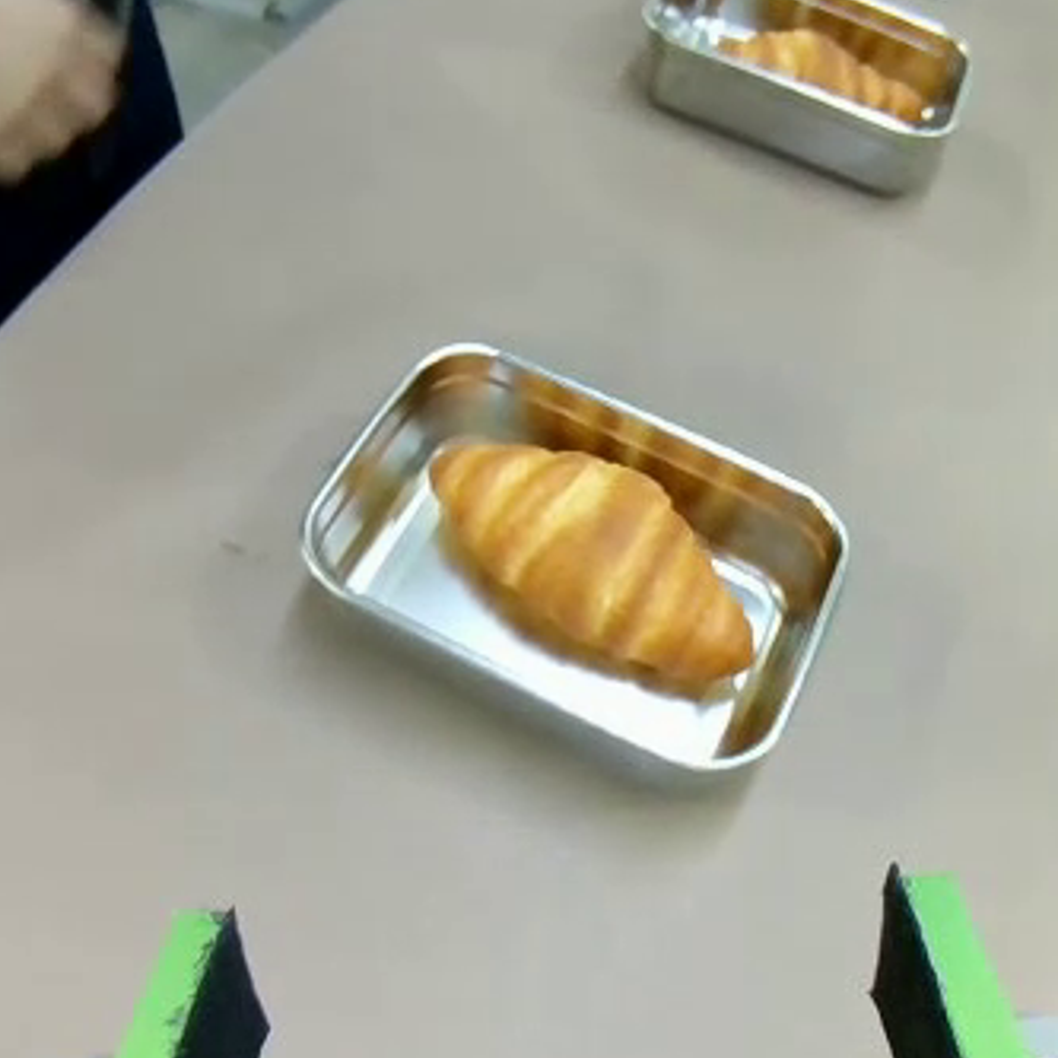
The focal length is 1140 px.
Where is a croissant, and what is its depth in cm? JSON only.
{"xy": [579, 541], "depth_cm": 43.4}
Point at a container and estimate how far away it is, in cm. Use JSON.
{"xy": [776, 541], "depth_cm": 47.0}
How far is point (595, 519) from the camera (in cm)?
43.7
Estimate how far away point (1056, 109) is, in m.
0.71
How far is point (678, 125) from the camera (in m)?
0.63
